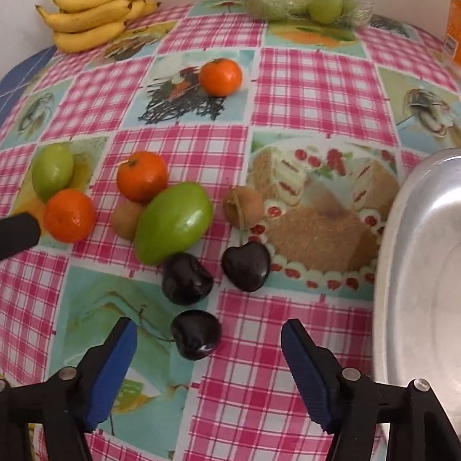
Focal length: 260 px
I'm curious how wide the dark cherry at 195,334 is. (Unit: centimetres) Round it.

3

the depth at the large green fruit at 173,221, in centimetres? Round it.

14

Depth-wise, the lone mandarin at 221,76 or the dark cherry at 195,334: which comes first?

dark cherry

